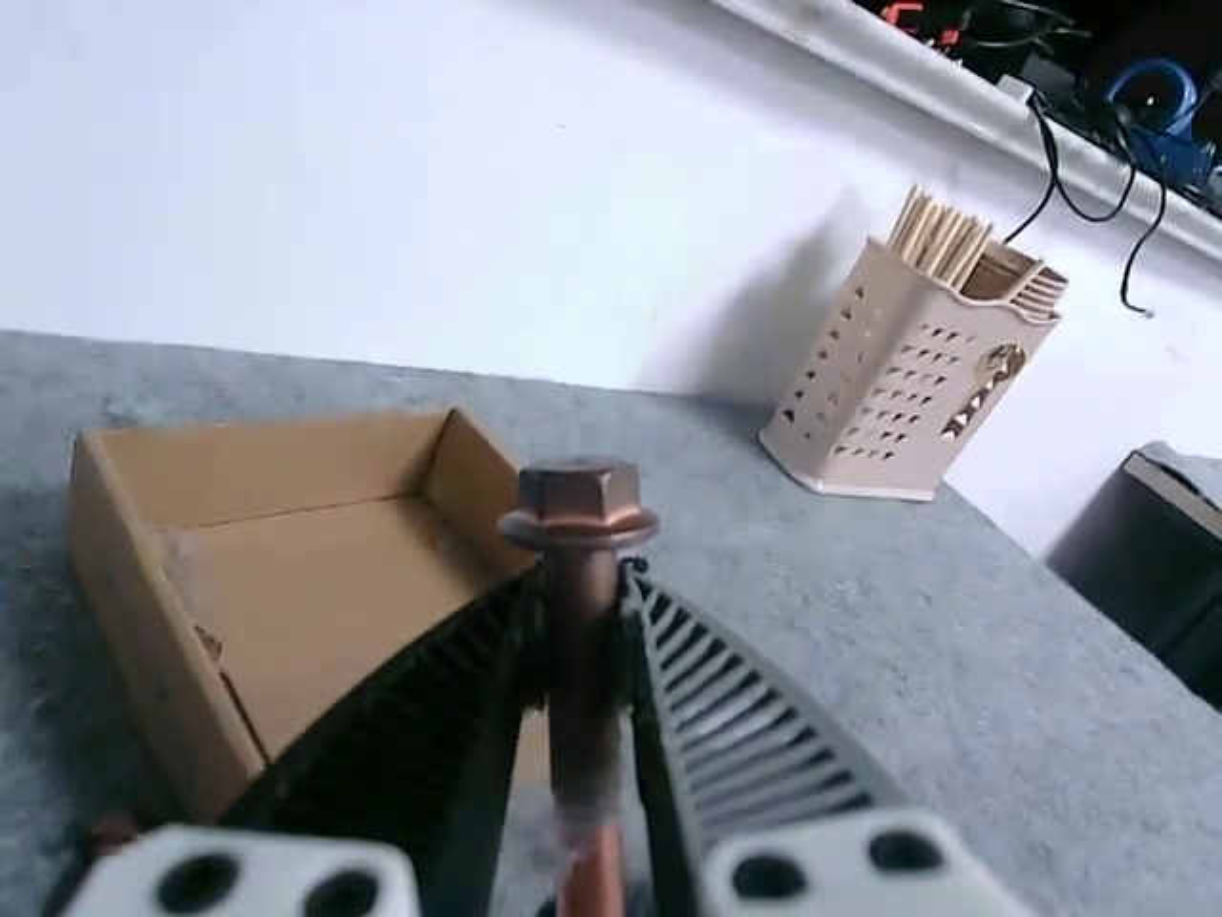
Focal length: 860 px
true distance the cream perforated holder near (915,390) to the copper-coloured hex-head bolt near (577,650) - 520 millimeters
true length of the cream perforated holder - 223 millimeters
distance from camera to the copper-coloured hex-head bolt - 122 millimeters
